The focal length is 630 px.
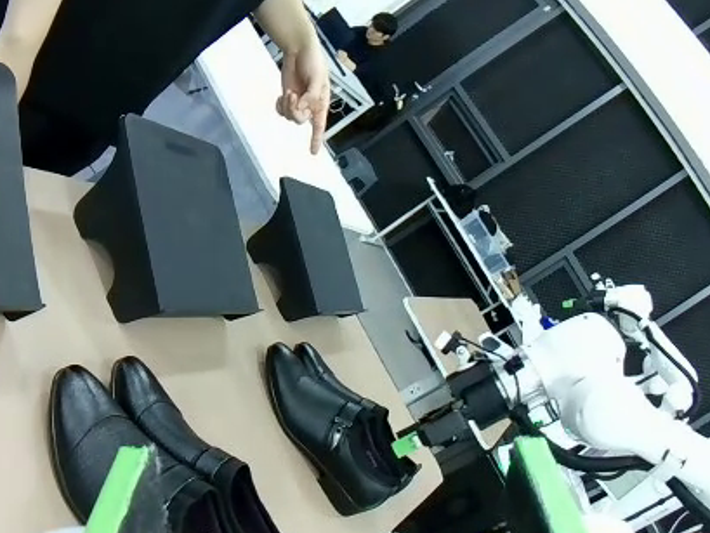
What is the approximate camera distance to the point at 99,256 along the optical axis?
0.703 meters

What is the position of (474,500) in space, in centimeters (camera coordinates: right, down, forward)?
(41.0, 79.1, 200.9)

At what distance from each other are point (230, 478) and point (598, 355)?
1.644 ft

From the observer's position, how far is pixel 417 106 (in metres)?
5.013

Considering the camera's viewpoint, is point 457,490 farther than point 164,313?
Yes

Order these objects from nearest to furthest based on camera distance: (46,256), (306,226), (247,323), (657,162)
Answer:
(46,256), (247,323), (306,226), (657,162)

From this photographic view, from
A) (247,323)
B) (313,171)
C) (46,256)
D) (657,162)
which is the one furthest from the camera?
(657,162)

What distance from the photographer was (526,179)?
4.675 meters

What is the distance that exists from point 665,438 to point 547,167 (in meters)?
4.124

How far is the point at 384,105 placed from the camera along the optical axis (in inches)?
199.05

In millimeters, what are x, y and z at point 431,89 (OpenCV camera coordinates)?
(622, -1434, 4947)

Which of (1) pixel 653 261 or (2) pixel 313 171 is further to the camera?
(1) pixel 653 261

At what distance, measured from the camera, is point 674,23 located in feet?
12.522

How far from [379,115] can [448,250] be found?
127.5cm

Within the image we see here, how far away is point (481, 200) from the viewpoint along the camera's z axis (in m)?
4.840

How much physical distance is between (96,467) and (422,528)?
186.2 cm

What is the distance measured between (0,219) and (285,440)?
49.0 centimetres

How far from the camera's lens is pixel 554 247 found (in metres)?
4.576

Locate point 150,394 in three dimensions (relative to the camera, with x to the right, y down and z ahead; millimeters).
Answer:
(-200, 125, 584)

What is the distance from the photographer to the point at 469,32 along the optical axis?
4798 mm

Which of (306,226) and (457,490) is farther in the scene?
(457,490)

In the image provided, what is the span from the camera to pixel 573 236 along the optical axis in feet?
14.789

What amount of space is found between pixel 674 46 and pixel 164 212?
4.236 meters
